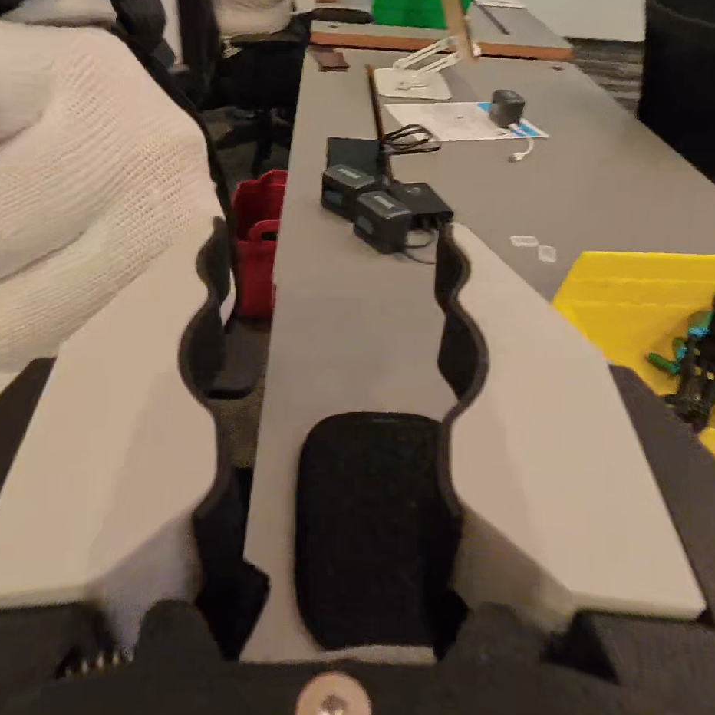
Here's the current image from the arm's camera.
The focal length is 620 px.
- camera-nearest of pixel x=650, y=123 and pixel x=418, y=553: pixel x=418, y=553
- depth reading for pixel x=635, y=660: 6.2 centimetres
- depth to pixel x=41, y=422: 8.1 centimetres
- distance camera to pixel x=211, y=710: 5.3 centimetres
- depth at pixel x=262, y=593: 39.2 centimetres
